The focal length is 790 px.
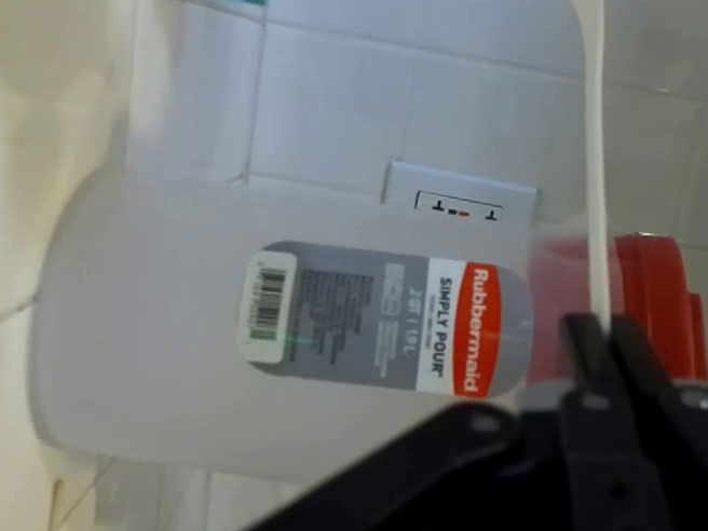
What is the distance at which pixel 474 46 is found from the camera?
0.607m

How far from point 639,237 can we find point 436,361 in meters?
0.103

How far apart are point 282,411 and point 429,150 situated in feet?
1.252

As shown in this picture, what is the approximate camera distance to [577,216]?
0.638 m

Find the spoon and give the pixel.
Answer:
[594, 104]

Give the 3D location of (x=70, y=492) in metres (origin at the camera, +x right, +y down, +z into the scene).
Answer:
(-0.123, 0.100, 0.367)

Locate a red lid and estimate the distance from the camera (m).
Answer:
(662, 301), 0.283 m

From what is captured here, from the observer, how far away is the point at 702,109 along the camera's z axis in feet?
1.985

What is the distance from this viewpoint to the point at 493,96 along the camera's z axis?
61.7cm

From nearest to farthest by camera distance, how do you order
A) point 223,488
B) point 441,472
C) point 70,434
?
point 441,472
point 70,434
point 223,488

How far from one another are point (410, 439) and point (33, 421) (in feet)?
0.758

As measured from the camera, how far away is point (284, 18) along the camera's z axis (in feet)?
1.981

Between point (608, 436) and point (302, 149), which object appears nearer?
point (608, 436)

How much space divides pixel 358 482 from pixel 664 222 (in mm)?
591

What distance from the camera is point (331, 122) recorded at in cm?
62.4

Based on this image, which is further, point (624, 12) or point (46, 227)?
point (624, 12)

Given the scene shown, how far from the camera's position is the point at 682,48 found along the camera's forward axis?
0.594 metres

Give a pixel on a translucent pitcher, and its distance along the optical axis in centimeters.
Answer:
(166, 318), 29.3 centimeters

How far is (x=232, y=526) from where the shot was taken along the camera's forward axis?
2.395 ft

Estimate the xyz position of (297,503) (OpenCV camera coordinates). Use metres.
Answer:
(-0.007, 0.031, 0.103)
